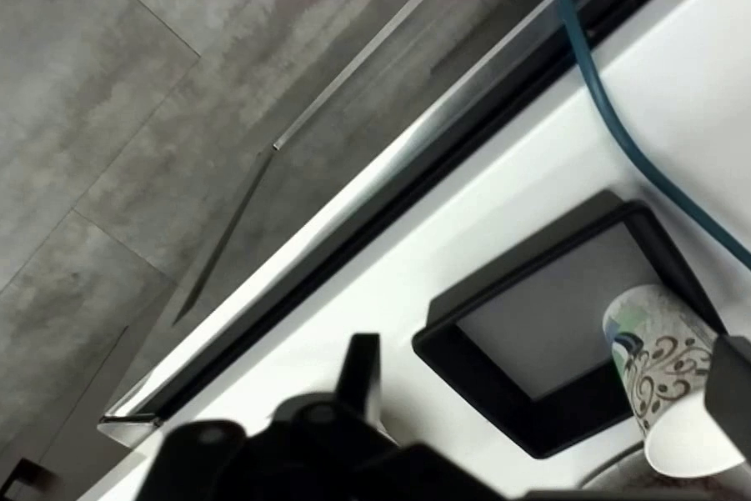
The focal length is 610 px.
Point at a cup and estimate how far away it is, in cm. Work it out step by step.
Location: (658, 335)
Edge pixels: (645, 285), (703, 476)
Span in pixels = sqrt((703 - 645)**2 + (476 - 285)**2) = 200 px
True span ~ 13.2 cm
Depth = focal length * true span / span in pixels = 610 * 13.2 / 200 = 40.3 cm
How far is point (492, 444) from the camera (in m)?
0.541
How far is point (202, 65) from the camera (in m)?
1.208
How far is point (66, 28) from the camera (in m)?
1.161
